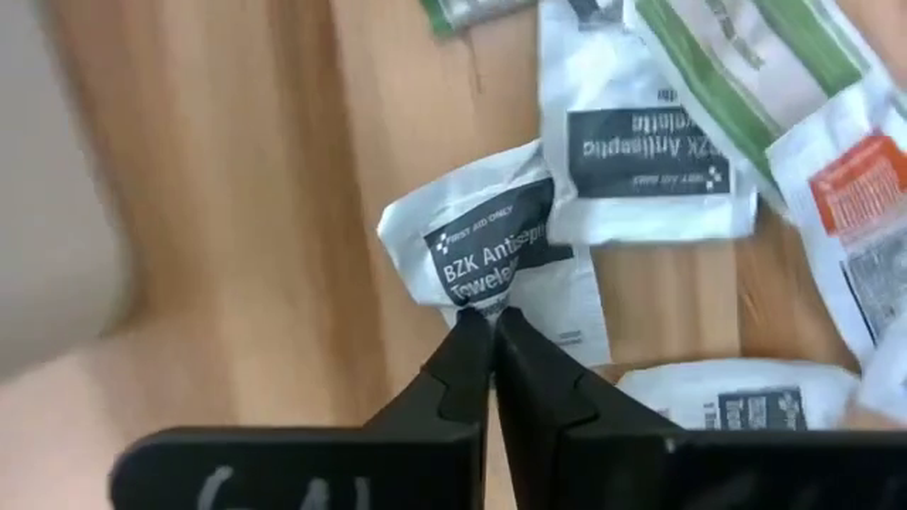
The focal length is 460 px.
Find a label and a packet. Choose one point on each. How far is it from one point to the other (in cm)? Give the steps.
Label: at (644, 155), depth: about 10.4 cm
Packet: at (464, 228), depth: about 10.6 cm
Difference across the image: about 4.4 cm
Depth difference = 10.6 - 10.4 = 0.2 cm
Straight-line distance = sqrt(difference across the image^2 + depth difference^2) = sqrt(4.4^2 + 0.2^2) = 4.4 cm
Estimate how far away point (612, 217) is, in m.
0.11
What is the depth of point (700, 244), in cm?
10.8
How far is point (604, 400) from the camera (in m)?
0.07
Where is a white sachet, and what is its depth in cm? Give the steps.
Location: (649, 189)
Opposite edges: (644, 44), (650, 241)
Size in the image = sqrt((650 - 644)^2 + (241 - 44)^2) = 197 px
True size: about 4.4 cm
Distance from the camera = focal length * true size / size in the image = 460 * 4.4 / 197 = 10.3 cm
